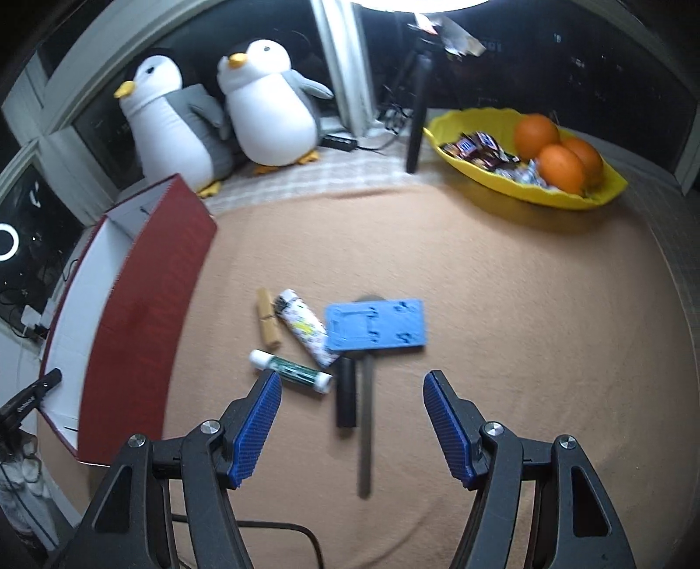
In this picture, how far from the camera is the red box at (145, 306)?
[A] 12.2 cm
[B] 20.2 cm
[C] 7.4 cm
B
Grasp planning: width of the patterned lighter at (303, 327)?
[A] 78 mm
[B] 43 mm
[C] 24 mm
C
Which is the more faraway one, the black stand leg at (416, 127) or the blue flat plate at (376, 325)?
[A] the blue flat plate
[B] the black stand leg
B
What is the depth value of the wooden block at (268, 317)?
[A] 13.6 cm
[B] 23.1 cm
B
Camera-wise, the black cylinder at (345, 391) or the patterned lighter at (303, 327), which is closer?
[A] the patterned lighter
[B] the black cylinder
B
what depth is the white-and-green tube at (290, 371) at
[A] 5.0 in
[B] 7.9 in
B
